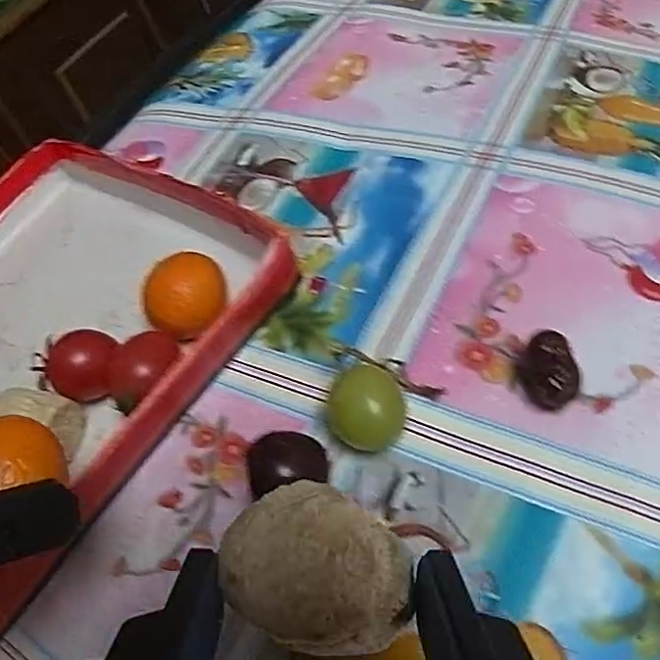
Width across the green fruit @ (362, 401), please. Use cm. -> Maybe 2.5 cm.
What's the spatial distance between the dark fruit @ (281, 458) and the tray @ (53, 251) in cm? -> 19.9 cm
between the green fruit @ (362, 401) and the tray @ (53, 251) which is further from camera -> The tray is the more distant one.
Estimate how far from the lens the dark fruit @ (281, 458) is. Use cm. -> It's 18.5 cm away.
